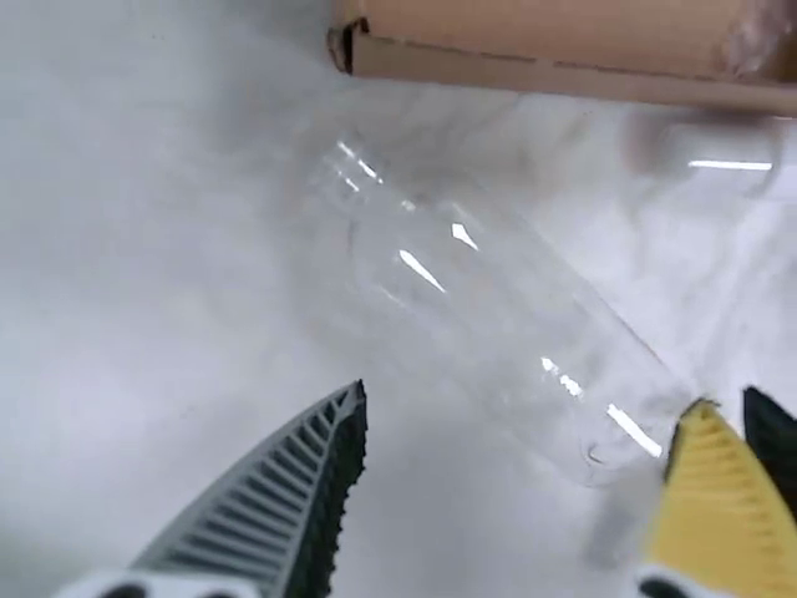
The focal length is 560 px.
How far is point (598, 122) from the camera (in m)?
0.159
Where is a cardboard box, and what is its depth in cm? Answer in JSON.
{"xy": [631, 50], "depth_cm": 15.4}
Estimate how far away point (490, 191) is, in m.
0.160
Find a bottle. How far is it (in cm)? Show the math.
Location: (463, 285)
Endpoints: (439, 375), (548, 247)
Span in the image = sqrt((548 - 439)^2 + (375 - 247)^2) = 168 px
Physical span ≈ 5.0 cm
Distance = focal length * physical span / span in the image = 560 * 5.0 / 168 = 16.7 cm
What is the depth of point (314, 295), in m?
0.161
